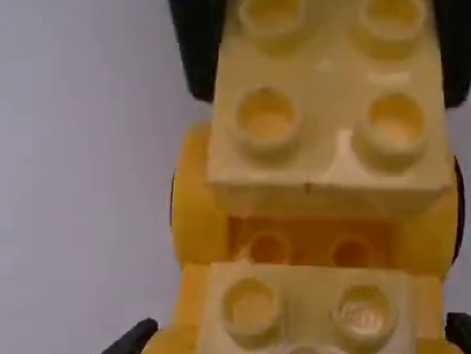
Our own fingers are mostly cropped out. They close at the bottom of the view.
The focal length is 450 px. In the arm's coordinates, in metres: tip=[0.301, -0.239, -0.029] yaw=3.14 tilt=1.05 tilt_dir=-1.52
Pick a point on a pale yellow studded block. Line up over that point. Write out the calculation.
Pale yellow studded block: at (310, 301)
Where the gripper would land: (304, 341)
Gap right in the image ≈ 0.005 m
Gap up in the image ≈ -0.003 m
Image right, in the arm's axes = (cos(yaw), sin(yaw)) = (cos(3.14), sin(3.14)) = (-1.000, 0.002)
Image up, in the arm's axes = (-sin(yaw), cos(yaw)) = (-0.002, -1.000)
Move = gap right · image right + gap up · image up = 0.005 · (-1.000, 0.002) + (-0.003) · (-0.002, -1.000) = (-0.005, 0.003) m
Goal = tip + move = (0.301, -0.239) + (-0.005, 0.003) = (0.296, -0.236) m
Distance to move = √((-0.005)² + 0.003²) = 0.006 m
Lined up before moving (within 0.02 m)? 0.006 < 0.02, so yes
